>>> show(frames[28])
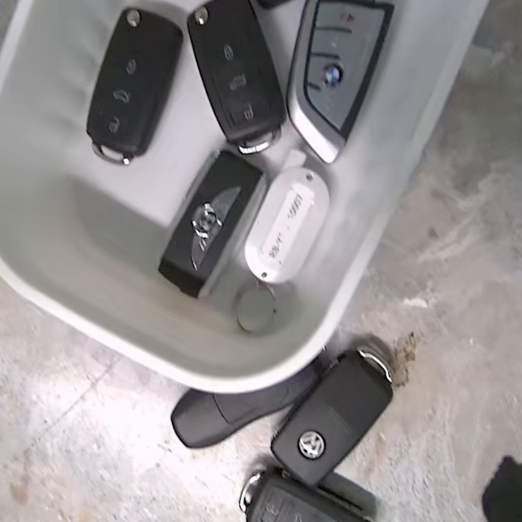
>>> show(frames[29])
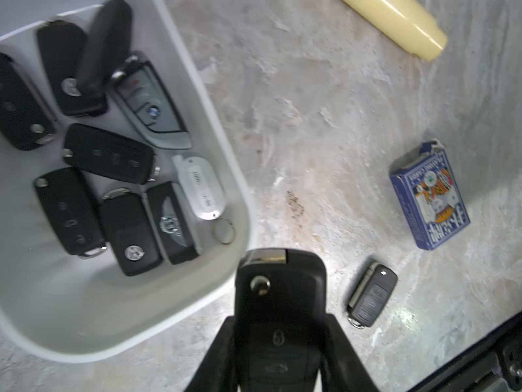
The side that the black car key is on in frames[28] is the left.
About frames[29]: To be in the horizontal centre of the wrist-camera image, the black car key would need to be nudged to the right.
